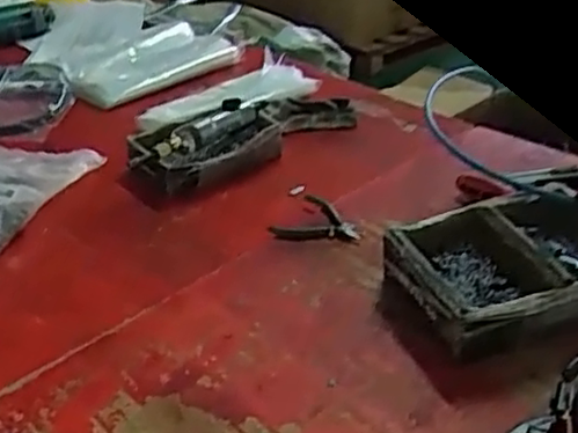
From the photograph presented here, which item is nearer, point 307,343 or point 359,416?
point 359,416

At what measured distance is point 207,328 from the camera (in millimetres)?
879

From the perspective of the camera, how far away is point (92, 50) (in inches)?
64.84

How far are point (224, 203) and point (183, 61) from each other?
526 mm

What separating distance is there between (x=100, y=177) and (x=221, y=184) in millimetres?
207

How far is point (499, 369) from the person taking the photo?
2.654 feet

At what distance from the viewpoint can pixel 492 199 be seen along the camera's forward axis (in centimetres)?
97.3

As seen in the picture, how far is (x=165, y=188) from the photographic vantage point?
1.142 metres

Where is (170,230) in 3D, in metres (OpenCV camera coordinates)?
(-0.162, 0.020, 1.130)

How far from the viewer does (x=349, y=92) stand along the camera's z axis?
1.312m

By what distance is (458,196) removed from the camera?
1.053 meters

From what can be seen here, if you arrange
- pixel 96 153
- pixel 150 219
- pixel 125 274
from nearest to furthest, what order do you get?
pixel 125 274 < pixel 150 219 < pixel 96 153

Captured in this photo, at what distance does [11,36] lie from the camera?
1664mm

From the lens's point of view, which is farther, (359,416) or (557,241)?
(557,241)

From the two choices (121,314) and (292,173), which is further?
(292,173)

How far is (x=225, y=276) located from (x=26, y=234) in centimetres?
28.6

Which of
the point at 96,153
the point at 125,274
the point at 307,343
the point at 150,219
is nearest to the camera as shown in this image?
the point at 307,343

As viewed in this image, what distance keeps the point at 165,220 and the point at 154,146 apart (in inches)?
4.74

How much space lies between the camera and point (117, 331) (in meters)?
0.899

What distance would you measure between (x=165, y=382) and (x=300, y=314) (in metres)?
0.165

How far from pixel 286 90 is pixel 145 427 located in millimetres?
722

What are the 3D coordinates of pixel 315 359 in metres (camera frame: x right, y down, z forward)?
(0.028, 0.148, 0.848)

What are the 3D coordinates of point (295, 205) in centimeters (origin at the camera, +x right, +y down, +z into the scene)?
(0.9, -1.5, 110.7)
